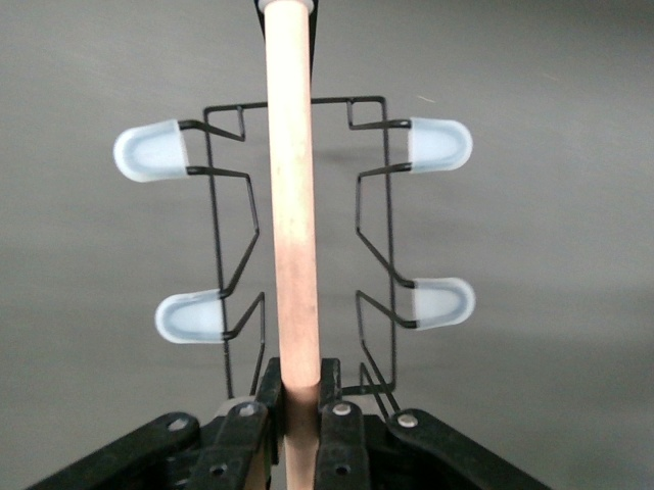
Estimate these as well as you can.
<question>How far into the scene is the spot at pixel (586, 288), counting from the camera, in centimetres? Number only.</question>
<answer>45</answer>
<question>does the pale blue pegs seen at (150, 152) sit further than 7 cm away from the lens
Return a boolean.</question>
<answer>True</answer>
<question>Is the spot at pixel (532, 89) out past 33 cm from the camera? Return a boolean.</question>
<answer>True</answer>
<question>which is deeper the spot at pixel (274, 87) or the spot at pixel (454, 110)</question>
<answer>spot at pixel (454, 110)</answer>
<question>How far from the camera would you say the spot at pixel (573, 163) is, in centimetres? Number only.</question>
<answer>42</answer>
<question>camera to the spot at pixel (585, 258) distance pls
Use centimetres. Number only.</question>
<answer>44</answer>
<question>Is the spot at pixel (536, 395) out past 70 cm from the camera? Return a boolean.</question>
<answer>False</answer>
